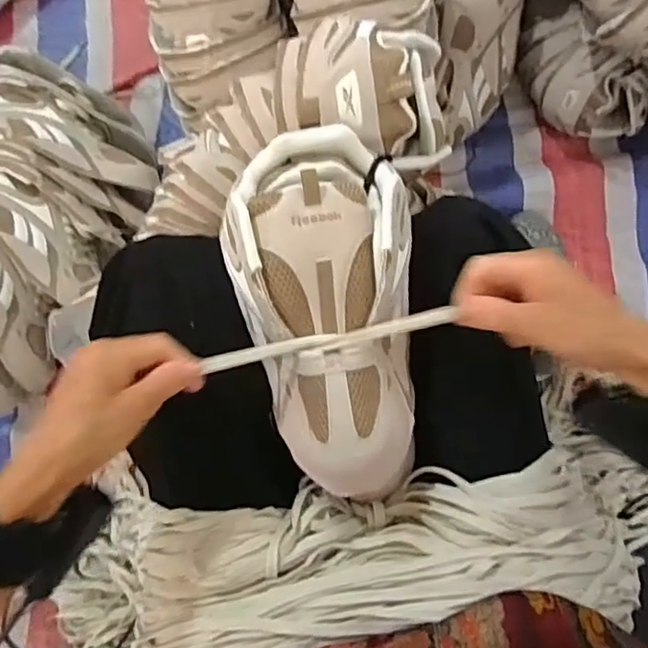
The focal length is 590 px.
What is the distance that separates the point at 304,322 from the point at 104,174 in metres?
0.48

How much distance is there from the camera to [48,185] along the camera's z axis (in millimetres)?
720

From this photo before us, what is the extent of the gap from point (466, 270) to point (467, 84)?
0.48 meters

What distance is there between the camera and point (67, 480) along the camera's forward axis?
1.116 feet

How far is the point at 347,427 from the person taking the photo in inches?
15.39

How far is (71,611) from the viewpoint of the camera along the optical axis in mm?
717

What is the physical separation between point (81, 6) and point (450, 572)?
99.3cm

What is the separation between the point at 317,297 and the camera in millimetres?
395

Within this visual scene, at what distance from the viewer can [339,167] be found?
413 millimetres

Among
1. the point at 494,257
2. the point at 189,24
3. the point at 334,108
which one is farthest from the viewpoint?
the point at 189,24

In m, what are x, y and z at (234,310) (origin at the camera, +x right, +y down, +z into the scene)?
(-0.068, -0.011, 0.446)

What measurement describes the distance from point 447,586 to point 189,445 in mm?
323

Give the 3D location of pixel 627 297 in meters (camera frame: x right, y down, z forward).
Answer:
(0.424, -0.037, 0.818)

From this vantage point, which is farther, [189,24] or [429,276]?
[189,24]

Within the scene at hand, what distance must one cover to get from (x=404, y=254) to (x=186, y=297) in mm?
162

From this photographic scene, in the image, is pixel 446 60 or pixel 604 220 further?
pixel 604 220

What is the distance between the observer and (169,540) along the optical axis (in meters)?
0.43

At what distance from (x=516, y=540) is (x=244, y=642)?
0.19 meters

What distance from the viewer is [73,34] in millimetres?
936

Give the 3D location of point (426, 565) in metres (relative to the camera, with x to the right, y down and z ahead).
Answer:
(0.070, 0.165, 0.410)

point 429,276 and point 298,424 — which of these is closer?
point 298,424

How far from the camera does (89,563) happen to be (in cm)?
72.4

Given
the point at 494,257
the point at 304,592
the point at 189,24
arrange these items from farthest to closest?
1. the point at 189,24
2. the point at 304,592
3. the point at 494,257
